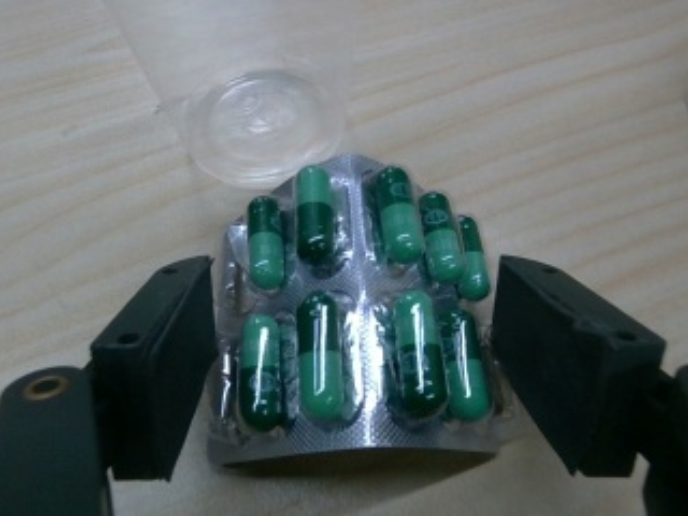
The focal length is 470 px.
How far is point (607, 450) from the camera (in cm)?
6.7
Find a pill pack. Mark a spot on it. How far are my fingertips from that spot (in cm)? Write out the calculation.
Where the fingertips would meet: pixel (360, 289), depth ≈ 11.4 cm
Pill pack: pixel (355, 368), depth ≈ 8.1 cm
Ahead = object depth − fingertip depth = 8.1 − 11.4 = -3.3 cm
Right of the fingertips ≈ -0.3 cm
Down from the fingertips ≈ 1.2 cm
Total distance = √(ahead² + right² + down²) = √((-3.3)² + (-0.3)² + 1.2²) = 3.5 cm
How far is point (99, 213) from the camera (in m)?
0.130
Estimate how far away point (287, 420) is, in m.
0.090
